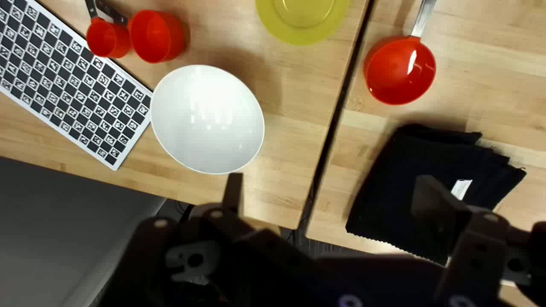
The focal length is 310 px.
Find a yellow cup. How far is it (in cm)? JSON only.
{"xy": [302, 21], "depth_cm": 44.3}
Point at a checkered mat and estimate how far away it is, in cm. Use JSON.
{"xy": [73, 82], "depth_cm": 54.5}
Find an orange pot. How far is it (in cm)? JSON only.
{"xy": [399, 72], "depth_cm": 45.7}
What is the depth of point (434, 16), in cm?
41.8
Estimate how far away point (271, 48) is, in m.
0.469
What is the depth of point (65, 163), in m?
0.644
